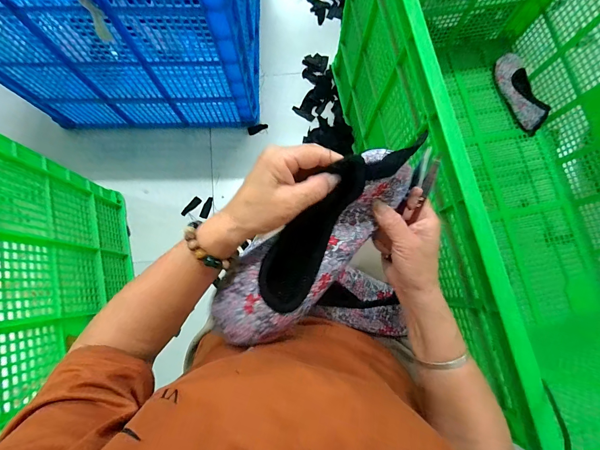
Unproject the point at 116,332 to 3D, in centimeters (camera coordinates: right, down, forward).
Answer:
(-17.2, 10.1, 28.7)

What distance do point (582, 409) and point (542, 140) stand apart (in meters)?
0.884

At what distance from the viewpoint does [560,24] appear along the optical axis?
36.96 inches

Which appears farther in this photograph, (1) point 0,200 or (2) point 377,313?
(1) point 0,200

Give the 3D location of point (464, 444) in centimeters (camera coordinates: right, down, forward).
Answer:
(16.6, 22.2, 30.8)

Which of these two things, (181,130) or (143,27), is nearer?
(143,27)

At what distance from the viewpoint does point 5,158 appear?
1.845 feet

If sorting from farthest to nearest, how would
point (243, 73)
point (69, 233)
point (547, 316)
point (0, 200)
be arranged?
point (547, 316), point (243, 73), point (69, 233), point (0, 200)

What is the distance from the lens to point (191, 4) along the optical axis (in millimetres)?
584

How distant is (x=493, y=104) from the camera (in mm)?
1079

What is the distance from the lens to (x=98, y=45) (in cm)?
66.7

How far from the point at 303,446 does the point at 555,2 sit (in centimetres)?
134.7

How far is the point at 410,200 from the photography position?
32.3 centimetres

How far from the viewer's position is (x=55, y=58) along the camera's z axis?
705mm

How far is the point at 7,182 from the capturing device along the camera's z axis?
554 millimetres

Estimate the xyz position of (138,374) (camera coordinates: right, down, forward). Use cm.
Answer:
(-14.6, 13.5, 27.7)

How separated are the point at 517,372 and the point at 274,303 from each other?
32.5cm

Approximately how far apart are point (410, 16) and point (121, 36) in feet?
1.897

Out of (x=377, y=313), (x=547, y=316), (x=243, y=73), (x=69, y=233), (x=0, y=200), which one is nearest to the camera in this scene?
(x=377, y=313)

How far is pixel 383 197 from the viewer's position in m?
0.304

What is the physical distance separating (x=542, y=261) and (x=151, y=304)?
111.8cm

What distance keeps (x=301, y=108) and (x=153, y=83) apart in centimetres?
45.7
